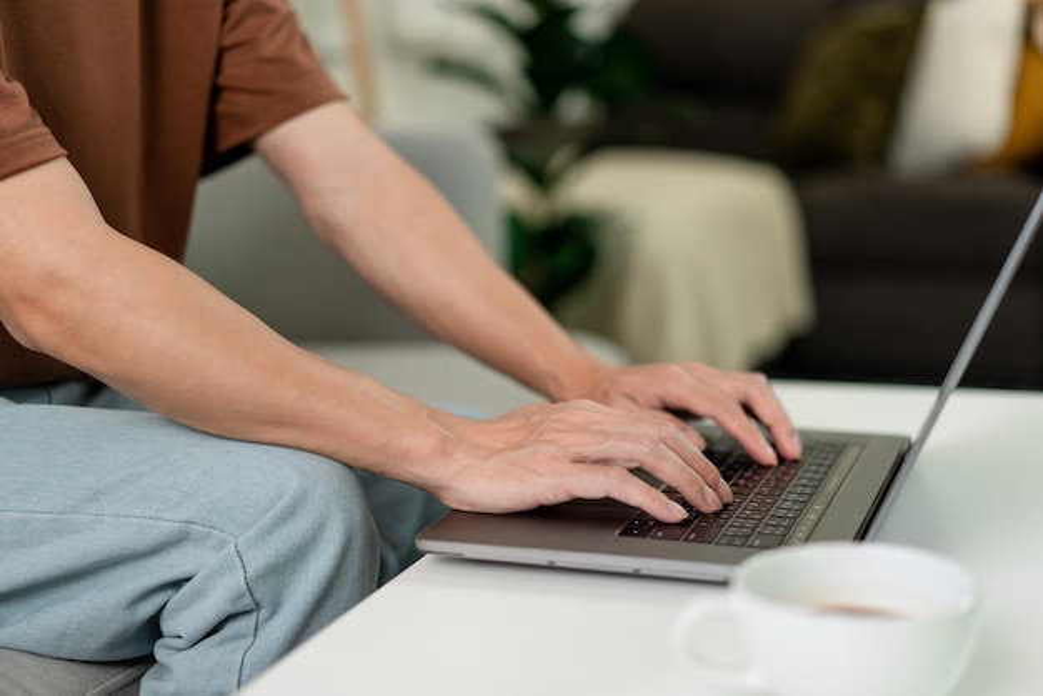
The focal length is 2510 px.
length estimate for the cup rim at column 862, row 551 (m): 0.1
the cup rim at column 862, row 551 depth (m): 1.2
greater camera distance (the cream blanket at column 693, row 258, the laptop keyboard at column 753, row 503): cream blanket
